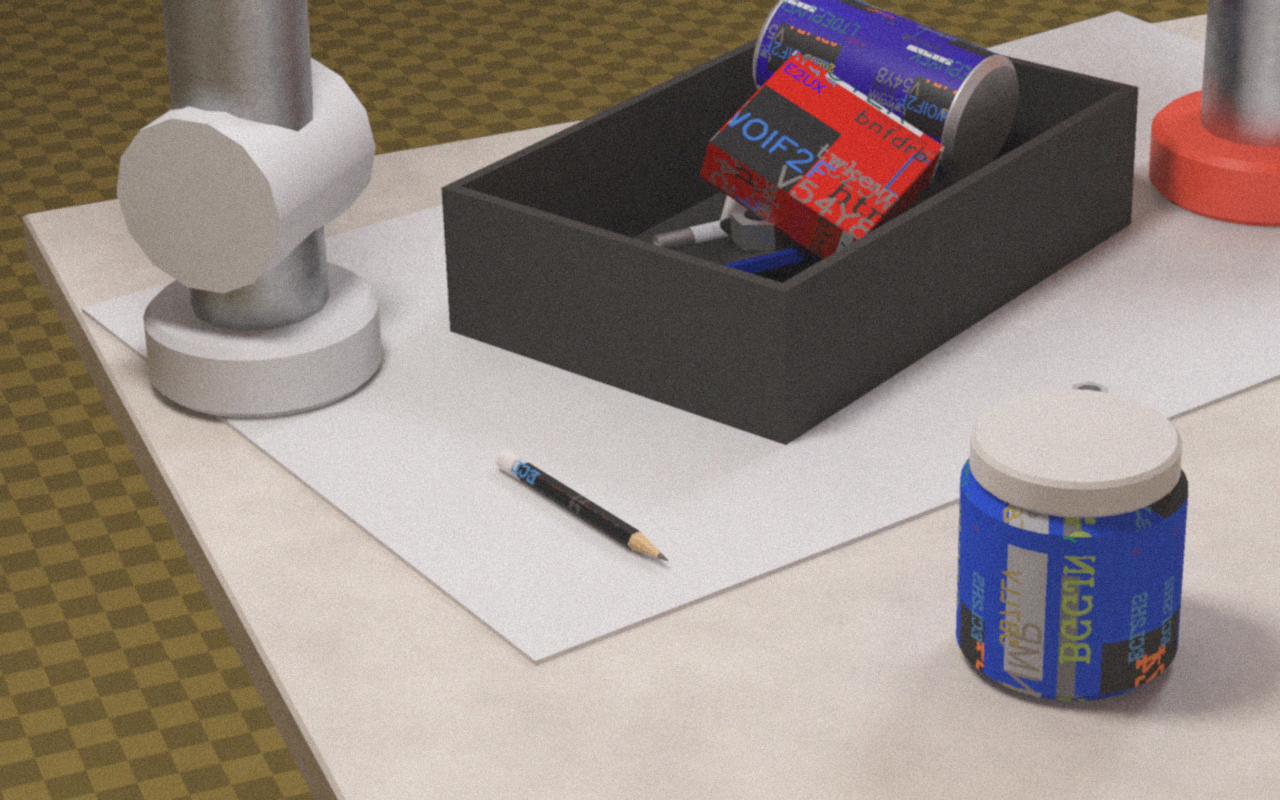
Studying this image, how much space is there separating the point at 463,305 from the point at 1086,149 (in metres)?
0.318

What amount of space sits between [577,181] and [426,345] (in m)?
0.120

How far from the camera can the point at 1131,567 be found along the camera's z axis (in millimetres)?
1084

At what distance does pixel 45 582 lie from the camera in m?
2.708

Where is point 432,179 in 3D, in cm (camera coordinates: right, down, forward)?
(-11.2, -11.9, 158.8)

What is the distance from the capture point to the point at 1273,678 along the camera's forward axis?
3.687 feet

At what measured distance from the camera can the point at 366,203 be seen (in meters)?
1.561

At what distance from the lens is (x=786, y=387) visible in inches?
50.63

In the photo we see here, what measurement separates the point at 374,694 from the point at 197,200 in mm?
278

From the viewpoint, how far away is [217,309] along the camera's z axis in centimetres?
133.7

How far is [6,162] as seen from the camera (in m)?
3.631

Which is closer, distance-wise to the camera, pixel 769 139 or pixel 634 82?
pixel 769 139

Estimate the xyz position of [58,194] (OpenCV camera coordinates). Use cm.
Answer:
(-70.1, -24.8, 353.5)

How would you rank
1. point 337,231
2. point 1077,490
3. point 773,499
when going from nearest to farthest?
point 1077,490 → point 773,499 → point 337,231

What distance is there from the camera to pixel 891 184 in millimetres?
1362

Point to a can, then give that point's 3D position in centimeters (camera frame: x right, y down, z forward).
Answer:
[901, 73], at (12.8, -16.0, 143.4)

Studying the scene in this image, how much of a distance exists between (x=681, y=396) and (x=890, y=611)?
0.194 metres

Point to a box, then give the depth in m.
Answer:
[819, 158], 1.364 m

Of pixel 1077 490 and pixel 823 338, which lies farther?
pixel 823 338
